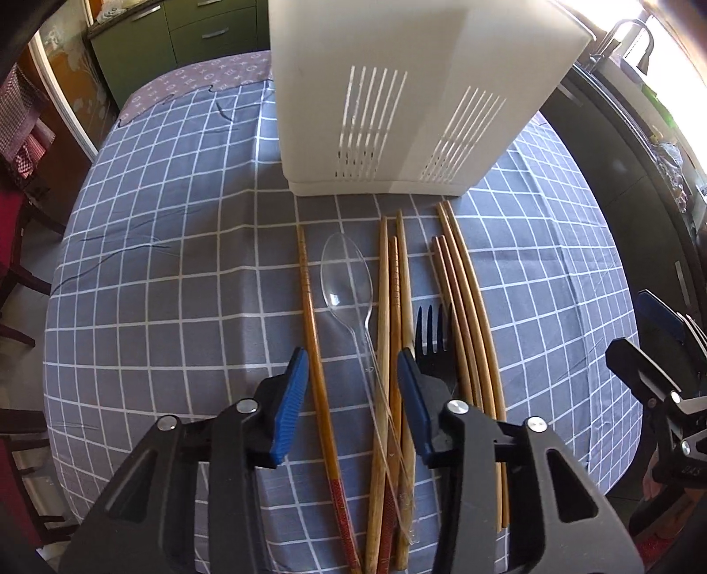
Operator: I'd like to know the distance between the surface at (176, 122) and the surface at (434, 421). Measure in centimeters. Answer in JSON.
Robot: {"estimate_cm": 29.9}
Operator: Which sits further from the lens, the surface at (434, 421) or the surface at (393, 445)? Answer in JSON.
Robot: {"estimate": "surface at (393, 445)"}
Operator: Next: the surface at (176, 122) or the surface at (535, 96), which is closer to the camera? Answer in JSON.
Robot: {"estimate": "surface at (535, 96)"}
Operator: Depth of the surface at (413, 194) from the viewer, in centimeters? Answer in JSON.
Robot: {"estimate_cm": 18.1}
